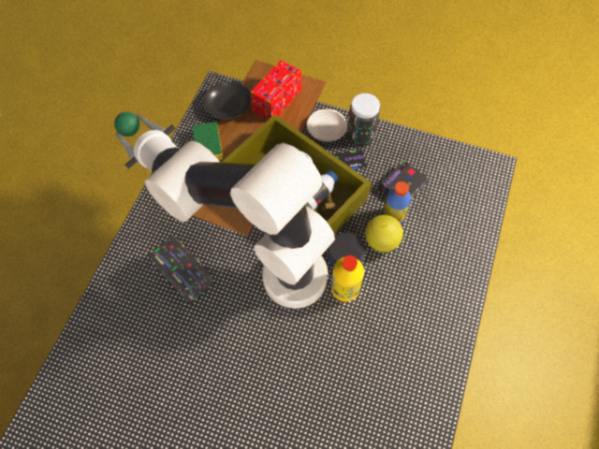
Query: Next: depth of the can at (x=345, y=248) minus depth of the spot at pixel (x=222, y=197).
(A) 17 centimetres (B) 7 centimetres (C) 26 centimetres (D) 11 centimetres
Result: (C) 26 centimetres
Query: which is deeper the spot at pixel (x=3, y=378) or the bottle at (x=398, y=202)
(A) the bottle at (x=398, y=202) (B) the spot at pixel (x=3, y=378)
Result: (B) the spot at pixel (x=3, y=378)
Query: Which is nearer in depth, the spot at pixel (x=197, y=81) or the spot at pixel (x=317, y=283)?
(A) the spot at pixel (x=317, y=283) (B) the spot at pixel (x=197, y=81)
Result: (A) the spot at pixel (x=317, y=283)
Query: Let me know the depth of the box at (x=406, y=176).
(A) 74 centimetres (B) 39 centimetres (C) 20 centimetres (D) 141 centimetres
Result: (D) 141 centimetres
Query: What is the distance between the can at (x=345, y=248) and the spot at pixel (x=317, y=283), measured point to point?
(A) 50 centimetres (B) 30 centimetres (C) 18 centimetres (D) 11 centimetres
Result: (D) 11 centimetres
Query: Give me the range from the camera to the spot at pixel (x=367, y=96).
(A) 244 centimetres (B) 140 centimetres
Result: (B) 140 centimetres
